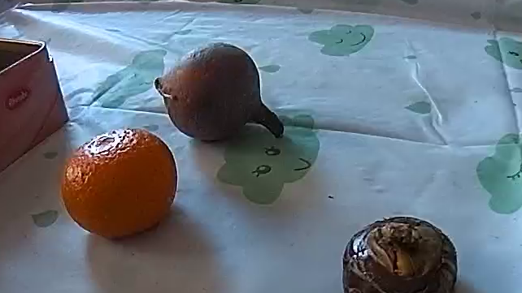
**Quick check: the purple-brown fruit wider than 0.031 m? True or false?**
True

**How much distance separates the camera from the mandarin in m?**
0.170 m

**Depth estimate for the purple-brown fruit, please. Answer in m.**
0.215 m

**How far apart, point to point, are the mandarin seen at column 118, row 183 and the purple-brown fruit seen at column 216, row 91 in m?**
0.067 m

